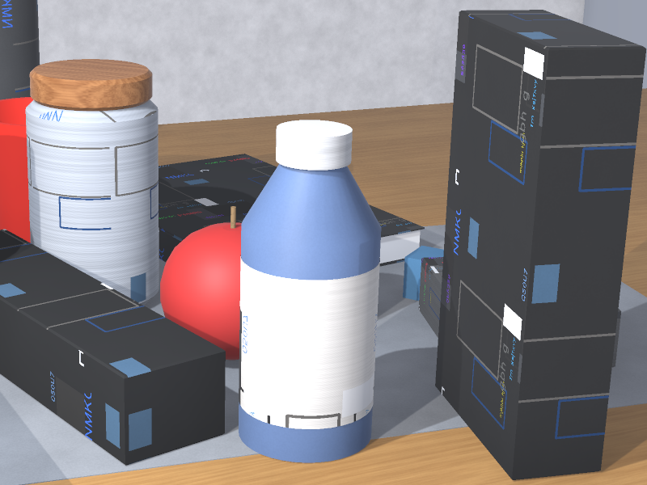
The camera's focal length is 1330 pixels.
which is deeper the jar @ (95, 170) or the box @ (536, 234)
the jar
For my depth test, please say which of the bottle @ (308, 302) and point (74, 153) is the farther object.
point (74, 153)
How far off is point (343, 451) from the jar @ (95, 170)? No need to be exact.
202 mm
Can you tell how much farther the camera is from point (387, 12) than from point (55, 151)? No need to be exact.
3687 mm
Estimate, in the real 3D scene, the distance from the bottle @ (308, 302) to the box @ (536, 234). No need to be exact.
92 mm
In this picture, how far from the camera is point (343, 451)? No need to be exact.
544 mm
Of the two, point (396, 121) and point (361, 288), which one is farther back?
point (396, 121)
